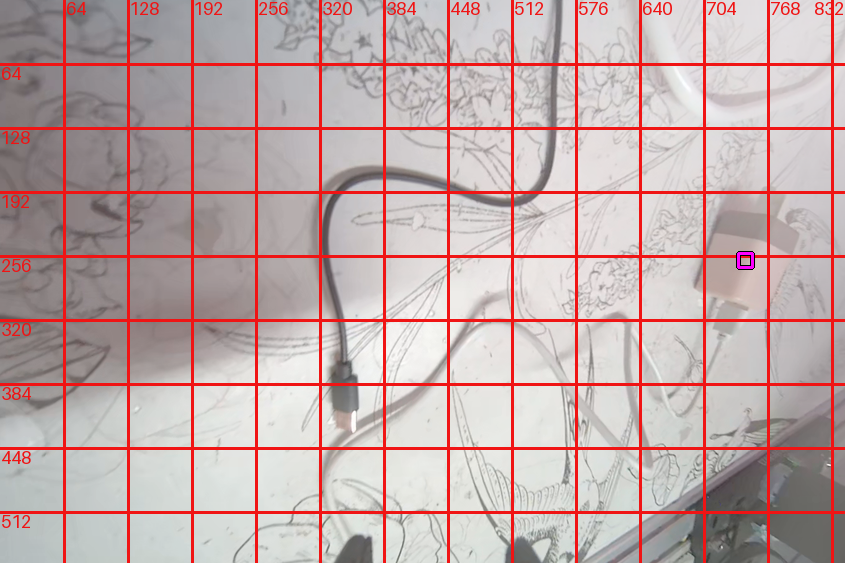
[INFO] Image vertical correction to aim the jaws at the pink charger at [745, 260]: up
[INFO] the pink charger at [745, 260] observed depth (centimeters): 22.3
